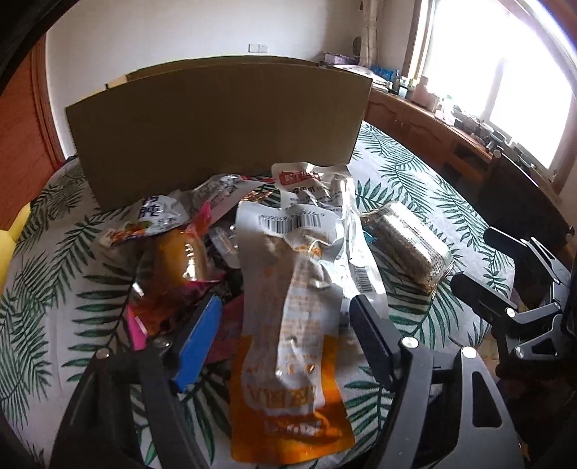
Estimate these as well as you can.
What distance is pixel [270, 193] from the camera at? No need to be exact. In camera coordinates, pixel [270, 193] has a depth of 165 mm.
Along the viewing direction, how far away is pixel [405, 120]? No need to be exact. Looking through the camera, pixel [405, 120] is about 1094 mm away.
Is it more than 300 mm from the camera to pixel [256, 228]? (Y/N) N
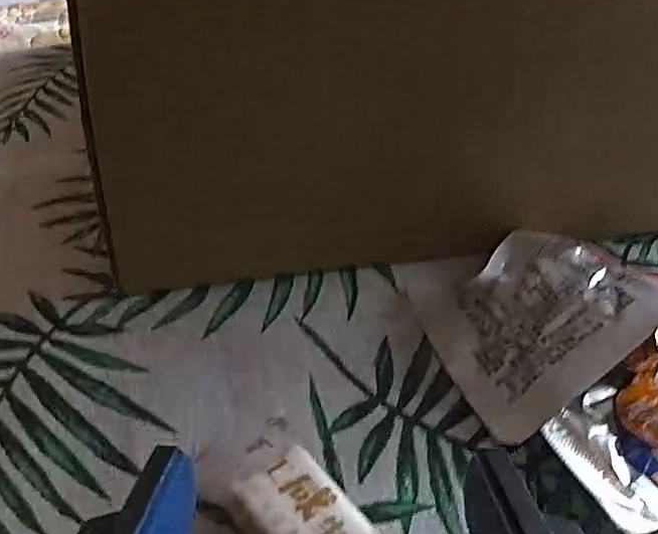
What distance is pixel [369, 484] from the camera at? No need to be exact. In camera coordinates, pixel [369, 484] has a depth of 145 mm.
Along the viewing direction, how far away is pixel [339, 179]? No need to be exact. Looking through the camera, pixel [339, 179] is about 171 mm away.
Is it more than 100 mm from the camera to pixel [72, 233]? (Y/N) Y
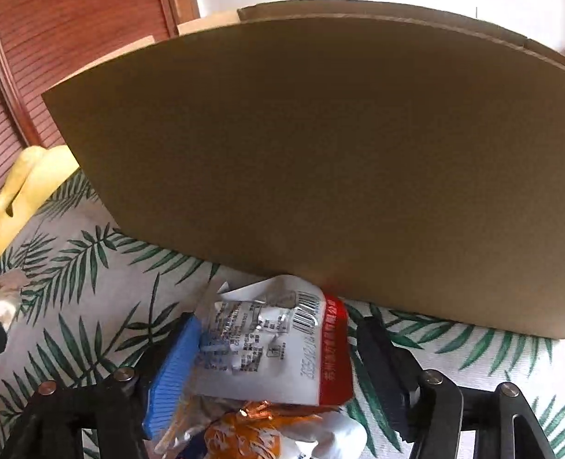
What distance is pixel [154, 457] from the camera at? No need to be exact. In camera coordinates, pixel [154, 457] has a depth of 77 mm.
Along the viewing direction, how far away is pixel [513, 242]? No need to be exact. Looking through the camera, pixel [513, 242] is about 70 mm away.
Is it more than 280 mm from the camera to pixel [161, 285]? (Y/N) N
